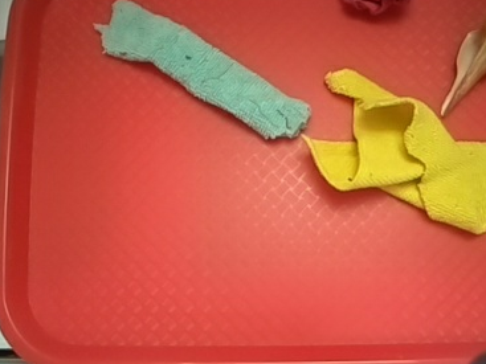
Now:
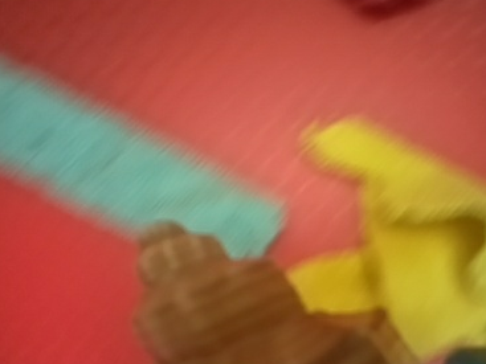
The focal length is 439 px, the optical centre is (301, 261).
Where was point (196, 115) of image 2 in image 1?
[269, 61]
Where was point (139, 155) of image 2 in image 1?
[236, 75]
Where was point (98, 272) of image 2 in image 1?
[201, 135]
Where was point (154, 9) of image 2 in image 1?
[255, 6]
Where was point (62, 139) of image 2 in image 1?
[196, 62]
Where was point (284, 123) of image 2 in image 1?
[315, 70]
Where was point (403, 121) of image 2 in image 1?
[380, 77]
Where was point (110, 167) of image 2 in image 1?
[219, 79]
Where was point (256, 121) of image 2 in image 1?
[300, 67]
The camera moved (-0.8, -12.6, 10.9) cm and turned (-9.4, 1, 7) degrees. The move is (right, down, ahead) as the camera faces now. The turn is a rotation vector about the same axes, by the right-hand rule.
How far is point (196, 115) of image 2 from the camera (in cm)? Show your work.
Same point in image 1: (269, 61)
Lens distortion: small
Corrected for the turn = (269, 61) rotated by (9.4, -1, -7) degrees = (227, -28)
Disparity in y = -28 - 115 = -143 px
Pixels from centre = -28 - 261 = -289 px
Depth = (focal length * move down - pixels from centre * move ahead) / disparity = (439 * (-12.6) - (-289) * 10.9) / (-143) = (-5531.4 - (-3150.1)) / (-143) = -2381.3 / (-143) = 16.7 cm
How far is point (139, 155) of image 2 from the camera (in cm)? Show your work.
Same point in image 1: (236, 75)
Lens distortion: small
Corrected for the turn = (236, 75) rotated by (9.4, -1, -7) degrees = (193, -7)
Disparity in y = -7 - 155 = -162 px
Pixels from centre = -7 - 261 = -268 px
Depth = (focal length * move down - pixels from centre * move ahead) / disparity = (439 * (-12.6) - (-268) * 10.9) / (-162) = (-5531.4 - (-2921.2)) / (-162) = -2610.2 / (-162) = 16.1 cm
